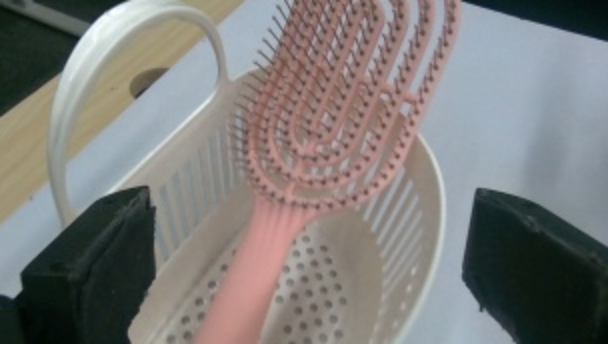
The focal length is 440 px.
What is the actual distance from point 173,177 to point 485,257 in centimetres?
14.1

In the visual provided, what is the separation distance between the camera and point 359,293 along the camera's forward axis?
235mm

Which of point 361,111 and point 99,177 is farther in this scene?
point 99,177

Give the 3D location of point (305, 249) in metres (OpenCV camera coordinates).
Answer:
(0.000, 0.046, 0.257)

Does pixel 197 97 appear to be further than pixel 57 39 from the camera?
No

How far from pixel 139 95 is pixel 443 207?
0.965 feet

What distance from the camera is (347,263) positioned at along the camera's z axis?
9.87 inches

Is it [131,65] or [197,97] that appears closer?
[197,97]

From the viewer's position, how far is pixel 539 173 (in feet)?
1.065

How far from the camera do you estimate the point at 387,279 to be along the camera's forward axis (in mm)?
197

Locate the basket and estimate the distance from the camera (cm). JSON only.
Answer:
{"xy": [423, 237], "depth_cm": 17.1}

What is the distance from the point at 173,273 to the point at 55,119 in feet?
0.400

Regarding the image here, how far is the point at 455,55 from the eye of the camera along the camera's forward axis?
407mm

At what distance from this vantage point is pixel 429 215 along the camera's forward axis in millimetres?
171

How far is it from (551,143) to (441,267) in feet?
0.505

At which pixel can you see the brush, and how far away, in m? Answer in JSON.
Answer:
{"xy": [349, 87], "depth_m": 0.166}

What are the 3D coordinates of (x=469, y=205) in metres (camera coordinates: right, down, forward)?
(0.110, 0.022, 0.300)

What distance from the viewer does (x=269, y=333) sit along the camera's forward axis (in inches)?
8.81

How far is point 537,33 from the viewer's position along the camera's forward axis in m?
0.444
